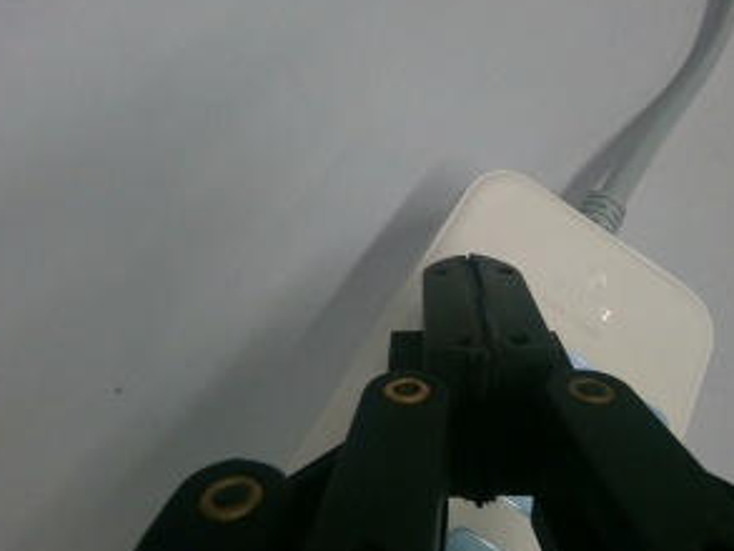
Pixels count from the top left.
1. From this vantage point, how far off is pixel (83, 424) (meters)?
0.126 m
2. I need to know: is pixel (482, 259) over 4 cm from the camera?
Yes
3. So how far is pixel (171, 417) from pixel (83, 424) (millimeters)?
18 mm
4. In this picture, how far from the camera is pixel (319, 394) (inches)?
5.3 in
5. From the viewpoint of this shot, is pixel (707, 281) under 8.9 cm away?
No
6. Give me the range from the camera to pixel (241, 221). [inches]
5.7 in
